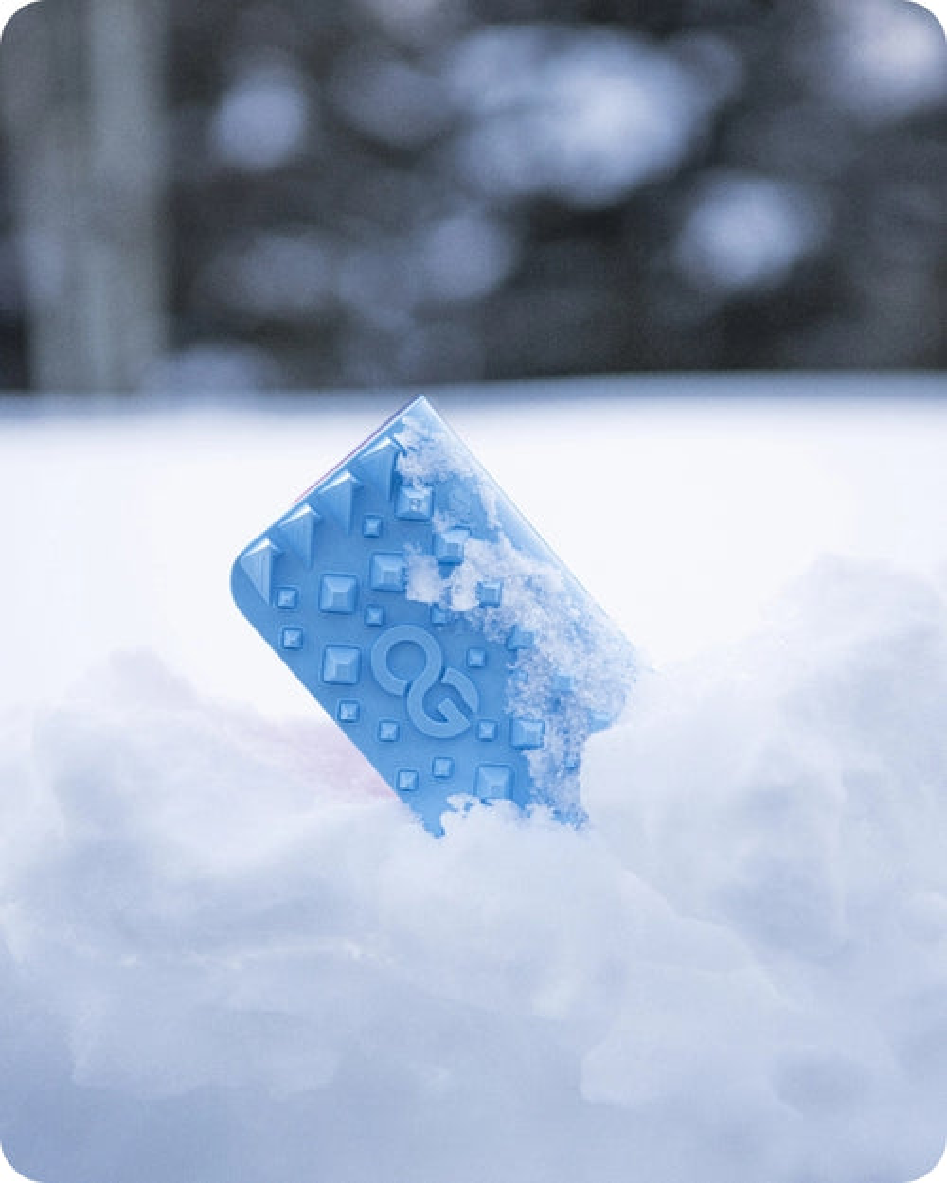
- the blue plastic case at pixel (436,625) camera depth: 17.5 inches
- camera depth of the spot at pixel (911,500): 21.0 inches
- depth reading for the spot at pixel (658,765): 16.6 inches
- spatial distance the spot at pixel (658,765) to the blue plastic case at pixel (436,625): 2.5 inches
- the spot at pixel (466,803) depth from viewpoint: 17.5 inches
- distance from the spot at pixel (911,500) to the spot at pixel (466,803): 6.7 inches
